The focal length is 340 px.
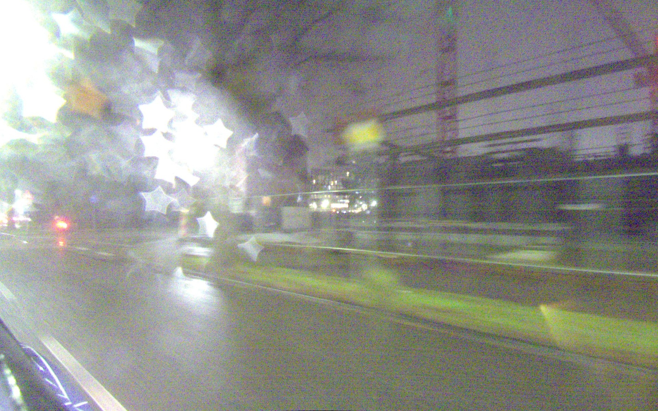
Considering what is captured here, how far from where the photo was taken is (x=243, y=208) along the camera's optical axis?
35905 mm

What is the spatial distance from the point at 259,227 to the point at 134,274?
24801 millimetres

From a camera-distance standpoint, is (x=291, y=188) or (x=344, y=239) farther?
(x=291, y=188)

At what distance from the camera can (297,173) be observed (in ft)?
137

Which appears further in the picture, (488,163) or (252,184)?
(252,184)

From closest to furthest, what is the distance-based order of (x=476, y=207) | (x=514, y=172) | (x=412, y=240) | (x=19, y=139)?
(x=514, y=172)
(x=476, y=207)
(x=412, y=240)
(x=19, y=139)

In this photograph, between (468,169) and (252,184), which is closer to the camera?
(468,169)

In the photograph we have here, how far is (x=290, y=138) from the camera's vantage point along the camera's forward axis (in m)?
41.0

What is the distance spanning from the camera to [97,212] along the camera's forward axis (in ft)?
105

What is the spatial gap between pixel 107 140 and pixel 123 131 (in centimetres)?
223

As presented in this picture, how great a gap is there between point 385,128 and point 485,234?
13.1 meters

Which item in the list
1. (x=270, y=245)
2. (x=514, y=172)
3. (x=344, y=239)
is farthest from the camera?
(x=344, y=239)

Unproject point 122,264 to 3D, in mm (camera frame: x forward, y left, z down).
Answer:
(10517, 6198, 1789)

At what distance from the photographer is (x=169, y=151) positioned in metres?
51.9

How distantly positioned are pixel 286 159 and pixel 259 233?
92.0ft

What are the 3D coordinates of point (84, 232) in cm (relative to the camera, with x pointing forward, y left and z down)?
(2958, 2076, 239)

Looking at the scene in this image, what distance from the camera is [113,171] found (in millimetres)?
34741

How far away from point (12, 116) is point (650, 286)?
4610 centimetres

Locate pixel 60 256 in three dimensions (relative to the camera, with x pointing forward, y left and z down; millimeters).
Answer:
(12700, 9791, 1873)

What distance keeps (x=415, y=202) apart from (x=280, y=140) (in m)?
23.7

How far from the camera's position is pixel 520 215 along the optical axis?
16.1 metres

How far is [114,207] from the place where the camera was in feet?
105

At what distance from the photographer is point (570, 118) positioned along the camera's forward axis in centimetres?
1373
